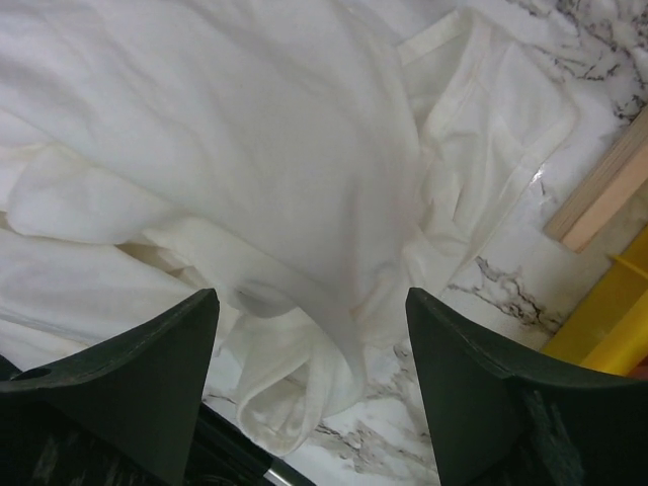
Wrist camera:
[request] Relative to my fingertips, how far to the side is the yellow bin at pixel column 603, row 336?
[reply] Seen from the wrist camera, the yellow bin at pixel column 603, row 336 is offset from the fingertips by 13.3cm right.
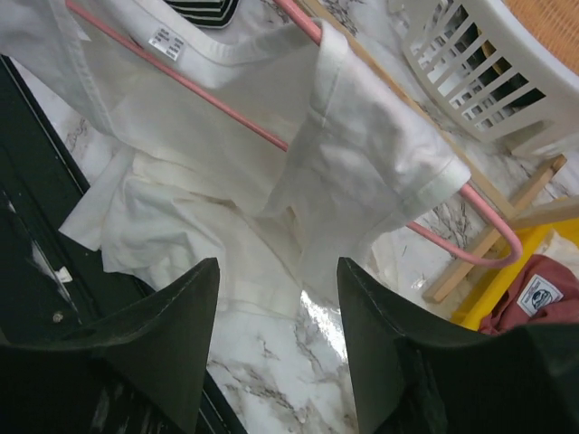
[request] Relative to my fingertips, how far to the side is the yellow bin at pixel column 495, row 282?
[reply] Seen from the wrist camera, the yellow bin at pixel column 495, row 282 is offset from the fingertips by 22.2cm right.
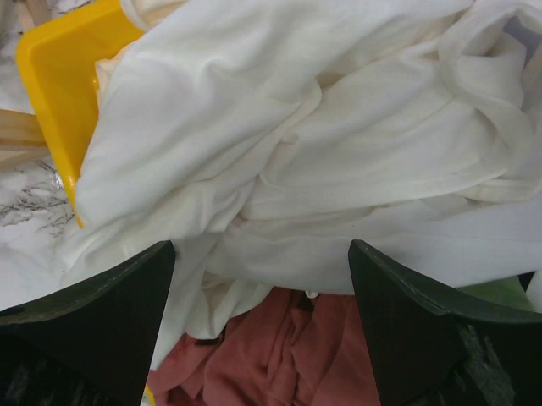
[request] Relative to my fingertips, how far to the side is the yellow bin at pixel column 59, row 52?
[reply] Seen from the wrist camera, the yellow bin at pixel column 59, row 52 is offset from the fingertips by 14.0cm left.
